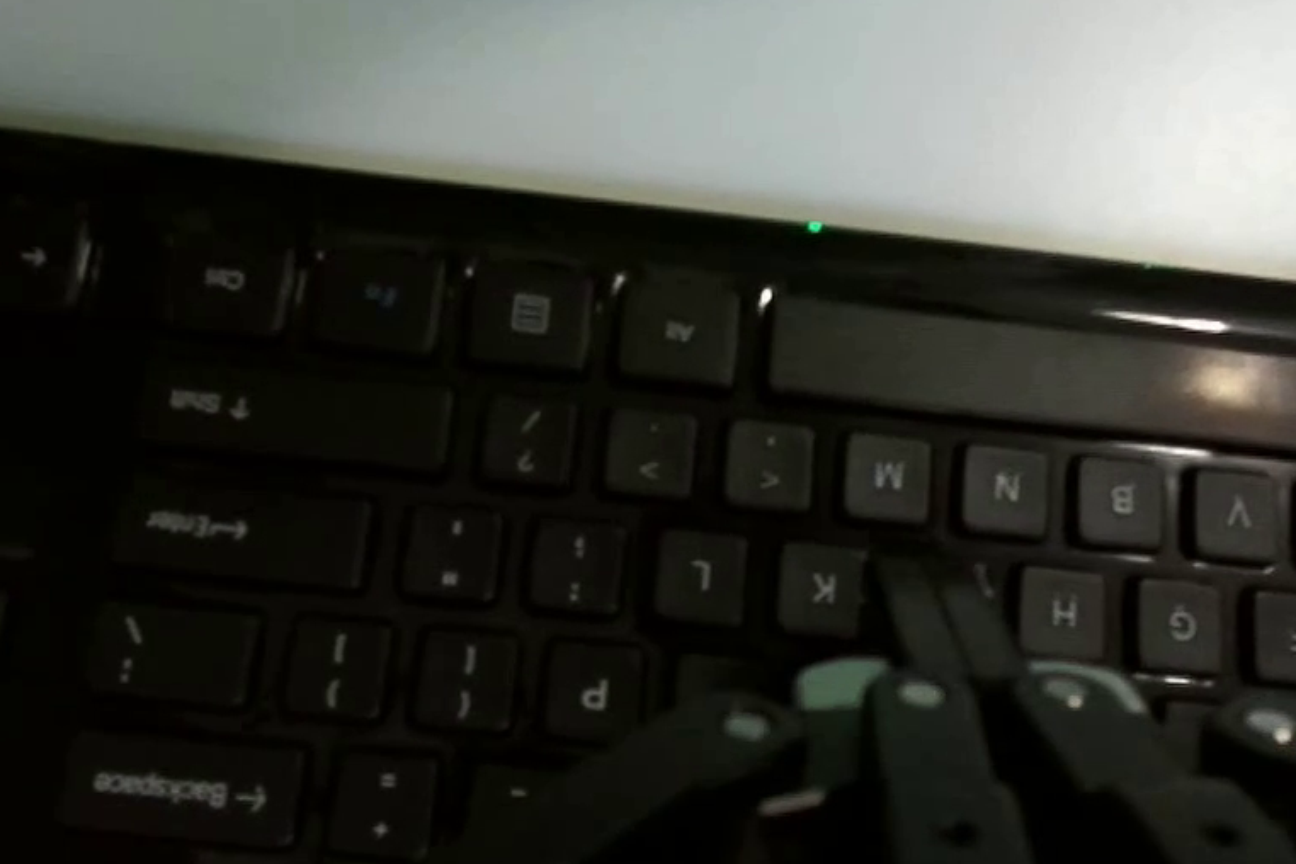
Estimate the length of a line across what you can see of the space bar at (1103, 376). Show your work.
True size ≈ 1.6 cm
Opposite edges: (1098, 430), (1108, 334)
Size in pixels = sqrt((1108 - 1098)^2 + (430 - 334)^2) = 97 px
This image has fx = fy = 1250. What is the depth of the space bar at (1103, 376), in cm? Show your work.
Distance from the camera = focal length * true size / size in pixels = 1250 * 1.6 / 97 = 20.6 cm
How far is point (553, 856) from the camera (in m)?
0.101
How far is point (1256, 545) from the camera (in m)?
0.199
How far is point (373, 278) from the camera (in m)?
0.197
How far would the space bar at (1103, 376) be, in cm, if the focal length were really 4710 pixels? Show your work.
Distance from the camera = focal length * true size / size in pixels = 4710 * 1.6 / 97 = 77.7 cm
